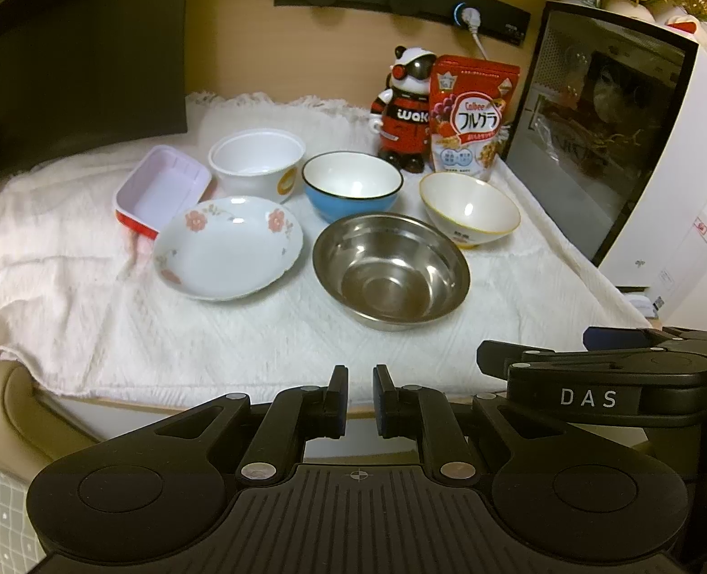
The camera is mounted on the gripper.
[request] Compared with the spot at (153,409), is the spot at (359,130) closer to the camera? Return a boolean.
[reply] False
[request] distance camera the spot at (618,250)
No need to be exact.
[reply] Approximately 0.38 m
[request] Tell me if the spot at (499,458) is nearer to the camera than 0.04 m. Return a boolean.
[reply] False
